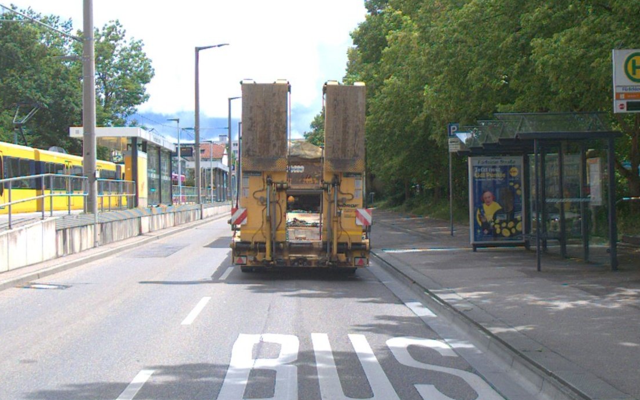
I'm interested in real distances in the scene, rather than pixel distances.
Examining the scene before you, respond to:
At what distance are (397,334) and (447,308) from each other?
1.88m

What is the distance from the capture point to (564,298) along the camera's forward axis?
12210 mm

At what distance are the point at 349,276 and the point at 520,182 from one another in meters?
6.18

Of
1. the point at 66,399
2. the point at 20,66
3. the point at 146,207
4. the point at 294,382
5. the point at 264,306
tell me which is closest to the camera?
the point at 66,399

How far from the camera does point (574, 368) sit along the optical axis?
7438mm

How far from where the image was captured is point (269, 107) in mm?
16374

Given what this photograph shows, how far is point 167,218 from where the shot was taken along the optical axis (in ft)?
126

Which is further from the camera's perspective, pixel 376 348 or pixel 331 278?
pixel 331 278

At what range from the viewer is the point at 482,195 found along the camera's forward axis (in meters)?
22.4

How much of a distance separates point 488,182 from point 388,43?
59.0 ft

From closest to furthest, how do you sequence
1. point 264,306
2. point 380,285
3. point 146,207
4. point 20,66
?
point 264,306
point 380,285
point 146,207
point 20,66

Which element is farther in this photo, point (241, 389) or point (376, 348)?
point (376, 348)

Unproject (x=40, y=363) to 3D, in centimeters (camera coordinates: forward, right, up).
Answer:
(861, -258, -143)

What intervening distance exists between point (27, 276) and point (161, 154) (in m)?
22.1

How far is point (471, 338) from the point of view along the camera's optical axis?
1020 cm

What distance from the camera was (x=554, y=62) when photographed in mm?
16117

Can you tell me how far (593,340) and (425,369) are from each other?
1647 millimetres

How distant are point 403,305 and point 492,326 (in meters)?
3.67

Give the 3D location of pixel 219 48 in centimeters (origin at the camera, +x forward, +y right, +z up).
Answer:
(5376, -579, 835)

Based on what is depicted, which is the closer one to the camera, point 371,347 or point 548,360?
point 548,360

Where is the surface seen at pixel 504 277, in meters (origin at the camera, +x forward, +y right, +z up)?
(15.34, 3.03, -1.21)

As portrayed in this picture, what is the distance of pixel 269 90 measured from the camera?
53.8ft

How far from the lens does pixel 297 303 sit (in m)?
13.5
